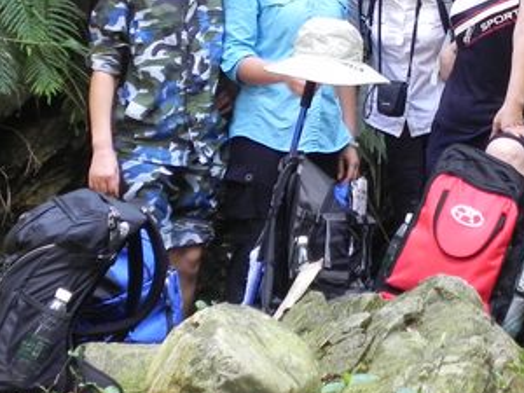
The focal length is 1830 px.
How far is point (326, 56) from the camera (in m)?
4.905
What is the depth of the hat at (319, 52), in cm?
498.0
